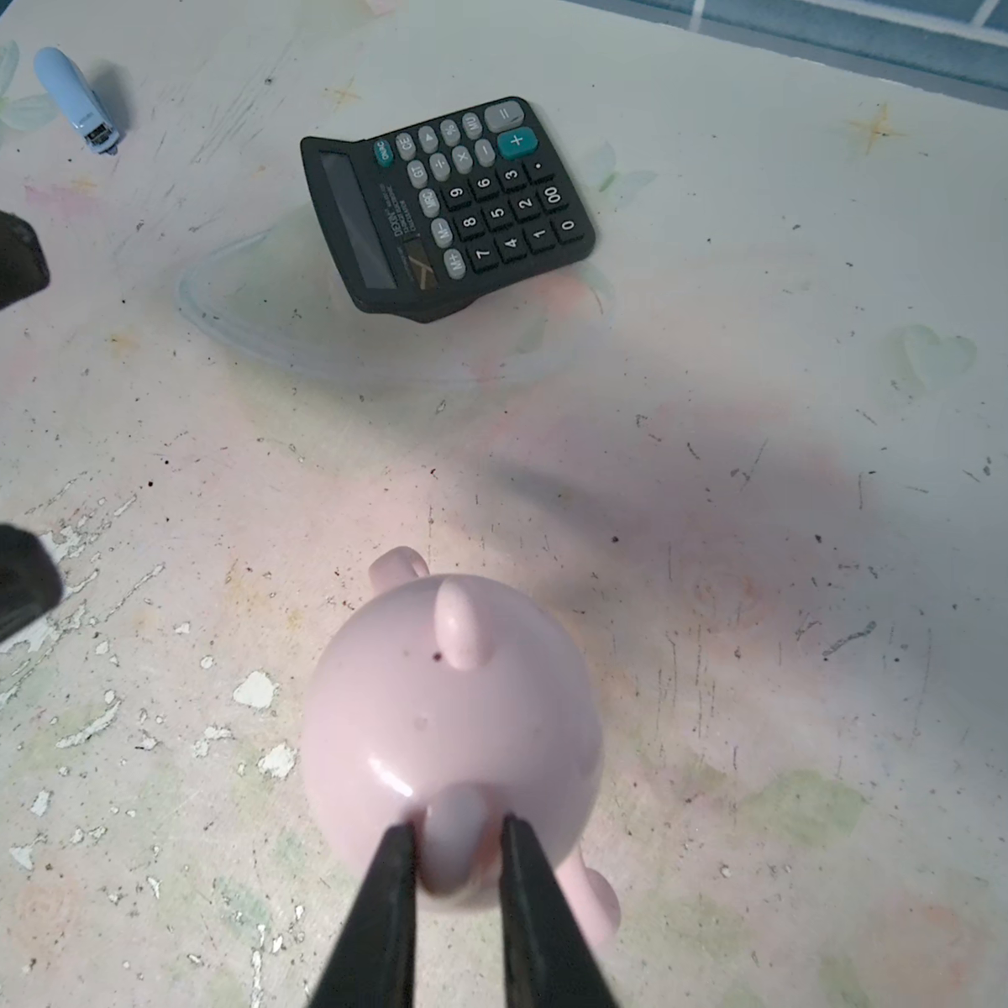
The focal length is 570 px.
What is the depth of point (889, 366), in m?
0.294
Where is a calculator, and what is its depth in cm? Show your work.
Position in the image: (449, 207)
Edges: (327, 244), (563, 160)
Apparent size = √((563 − 327)² + (244 − 160)²) = 251 px
Actual size ≈ 14.8 cm
Depth = focal length × actual size / apparent size = 570 × 14.8 / 251 = 33.6 cm
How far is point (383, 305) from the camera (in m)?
0.308
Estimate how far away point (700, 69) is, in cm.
35.9
